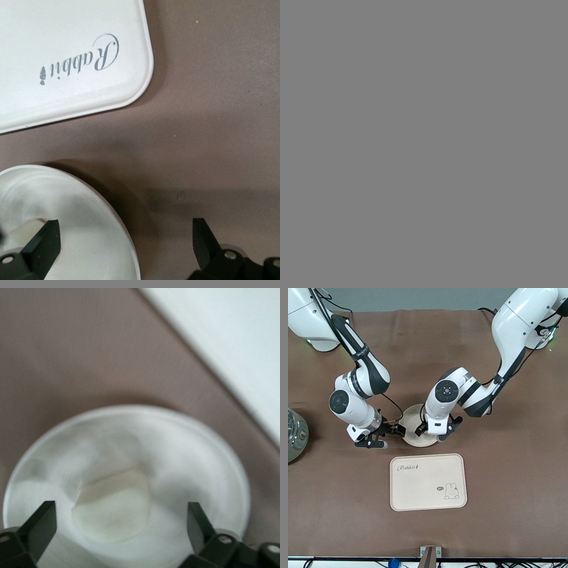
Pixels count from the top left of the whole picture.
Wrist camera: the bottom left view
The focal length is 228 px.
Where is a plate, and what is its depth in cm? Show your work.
Location: (181, 457)
Opposite edges: (7, 486), (248, 486)
Size in pixels = 248 − 7 = 241 px
Actual size ≈ 19.5 cm
Distance = focal length × actual size ÷ size in pixels = 228 × 19.5 ÷ 241 = 18.4 cm
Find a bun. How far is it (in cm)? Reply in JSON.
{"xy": [113, 506], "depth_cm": 17.6}
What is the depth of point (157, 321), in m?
0.16
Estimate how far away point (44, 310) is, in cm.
15.2
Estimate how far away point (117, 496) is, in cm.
17.6
